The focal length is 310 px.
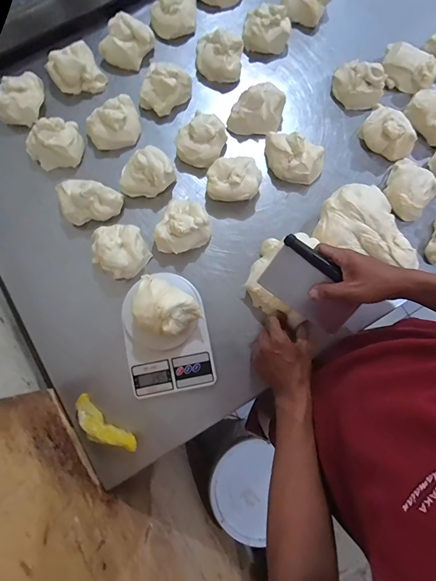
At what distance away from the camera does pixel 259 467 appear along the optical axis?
0.97 meters

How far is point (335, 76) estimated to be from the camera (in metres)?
0.66

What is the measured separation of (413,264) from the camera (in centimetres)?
56.5

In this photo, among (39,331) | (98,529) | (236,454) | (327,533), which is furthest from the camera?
(236,454)

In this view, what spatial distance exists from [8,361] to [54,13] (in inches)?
30.28

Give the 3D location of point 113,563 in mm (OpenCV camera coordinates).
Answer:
(-157, 410, 467)

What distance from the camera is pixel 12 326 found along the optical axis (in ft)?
2.03

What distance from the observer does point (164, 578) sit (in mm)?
575

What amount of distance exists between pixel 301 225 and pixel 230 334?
25.4cm

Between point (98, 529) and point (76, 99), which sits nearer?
point (98, 529)

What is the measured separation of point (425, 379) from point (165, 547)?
24.53 inches

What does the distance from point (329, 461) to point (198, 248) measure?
1.370 feet

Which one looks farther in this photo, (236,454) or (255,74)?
(236,454)

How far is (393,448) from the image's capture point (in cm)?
27.0

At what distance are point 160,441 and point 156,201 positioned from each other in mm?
463

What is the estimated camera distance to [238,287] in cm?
60.0

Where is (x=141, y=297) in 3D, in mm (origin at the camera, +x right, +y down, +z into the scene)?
(-125, 12, 511)

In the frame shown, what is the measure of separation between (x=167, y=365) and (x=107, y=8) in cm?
91.4

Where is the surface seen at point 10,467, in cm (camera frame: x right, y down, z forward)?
(-25.9, 22.2, 38.9)

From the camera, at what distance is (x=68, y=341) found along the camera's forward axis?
0.64 m

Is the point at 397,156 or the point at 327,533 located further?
the point at 397,156

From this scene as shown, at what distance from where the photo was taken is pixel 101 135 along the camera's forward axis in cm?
63.1

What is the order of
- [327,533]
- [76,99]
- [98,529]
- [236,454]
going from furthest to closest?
[236,454]
[76,99]
[98,529]
[327,533]
